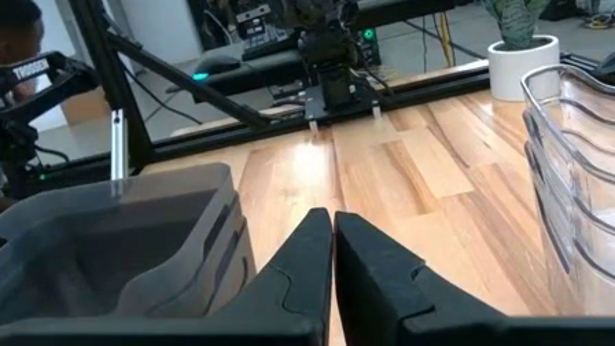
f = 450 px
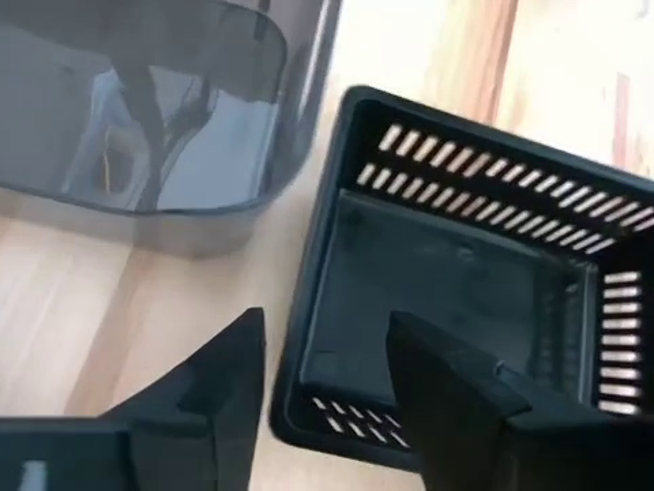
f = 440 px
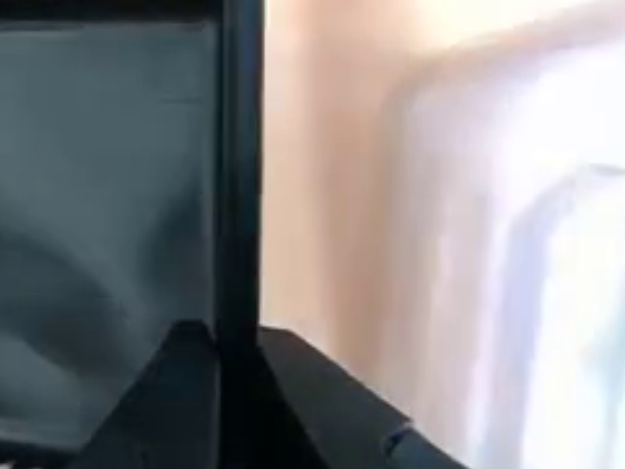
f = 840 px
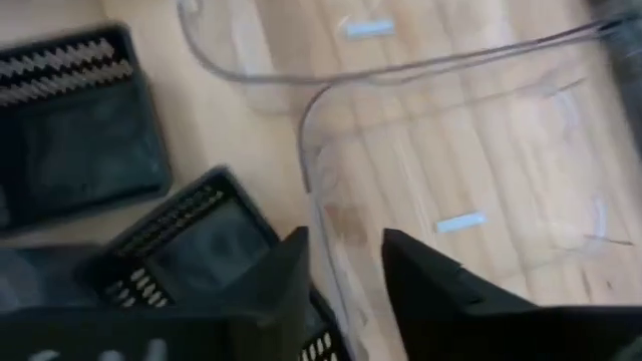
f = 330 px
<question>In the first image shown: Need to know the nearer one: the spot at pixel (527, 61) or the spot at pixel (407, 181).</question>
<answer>The spot at pixel (407, 181).</answer>
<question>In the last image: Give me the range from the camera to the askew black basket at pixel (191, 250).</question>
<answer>24.7 cm.</answer>
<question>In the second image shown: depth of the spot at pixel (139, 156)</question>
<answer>18.2 cm.</answer>
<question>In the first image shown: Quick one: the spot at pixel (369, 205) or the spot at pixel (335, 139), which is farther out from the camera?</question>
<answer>The spot at pixel (335, 139).</answer>
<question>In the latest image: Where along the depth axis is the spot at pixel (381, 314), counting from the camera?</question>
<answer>25.8 cm.</answer>
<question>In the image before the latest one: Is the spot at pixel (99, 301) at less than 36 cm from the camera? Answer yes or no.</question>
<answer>Yes.</answer>
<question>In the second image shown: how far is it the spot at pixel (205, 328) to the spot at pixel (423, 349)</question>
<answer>10.9 cm.</answer>
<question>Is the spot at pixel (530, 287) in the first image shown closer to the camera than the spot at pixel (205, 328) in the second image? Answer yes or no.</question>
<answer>No.</answer>
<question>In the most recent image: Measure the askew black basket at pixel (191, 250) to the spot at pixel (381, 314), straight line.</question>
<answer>15.8 cm.</answer>
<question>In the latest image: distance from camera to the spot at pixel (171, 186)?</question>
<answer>24.5 cm.</answer>
